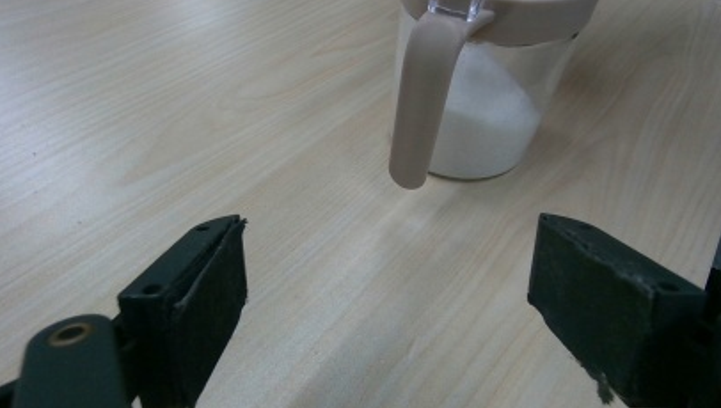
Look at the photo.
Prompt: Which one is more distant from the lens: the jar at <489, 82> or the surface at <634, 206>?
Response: The surface at <634, 206> is further.

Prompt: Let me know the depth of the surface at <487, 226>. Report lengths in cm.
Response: 18.6 centimeters.

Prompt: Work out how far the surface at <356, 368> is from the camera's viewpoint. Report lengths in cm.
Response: About 14.1 centimeters.

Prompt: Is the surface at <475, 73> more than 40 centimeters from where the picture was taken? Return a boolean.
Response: false

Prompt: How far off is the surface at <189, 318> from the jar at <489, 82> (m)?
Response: Best guess: 0.143 meters.

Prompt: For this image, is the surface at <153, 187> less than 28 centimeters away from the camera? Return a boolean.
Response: true

